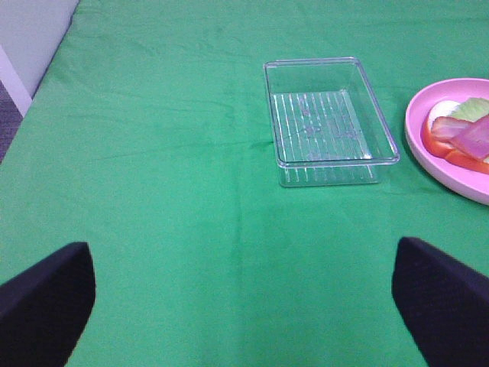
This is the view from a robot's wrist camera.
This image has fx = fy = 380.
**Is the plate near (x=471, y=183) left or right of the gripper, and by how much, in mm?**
267mm right

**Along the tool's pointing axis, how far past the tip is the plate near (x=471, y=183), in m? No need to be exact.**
0.30m

